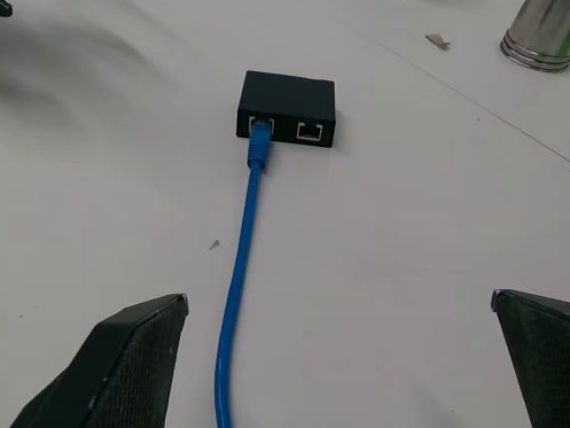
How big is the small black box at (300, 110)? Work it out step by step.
Real span ≈ 5.2 cm
Edges: (239, 103), (334, 114)
Span in the image = sqrt((334 - 239)^2 + (114 - 103)^2) = 96 px
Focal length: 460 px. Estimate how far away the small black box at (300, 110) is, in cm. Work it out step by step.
Distance from the camera = focal length * real span / span in the image = 460 * 5.2 / 96 = 24.9 cm
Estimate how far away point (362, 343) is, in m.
0.180
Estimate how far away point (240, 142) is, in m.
0.252
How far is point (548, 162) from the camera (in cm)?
28.9
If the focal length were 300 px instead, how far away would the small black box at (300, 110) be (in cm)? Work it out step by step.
Distance from the camera = focal length * real span / span in the image = 300 * 5.2 / 96 = 16.2 cm
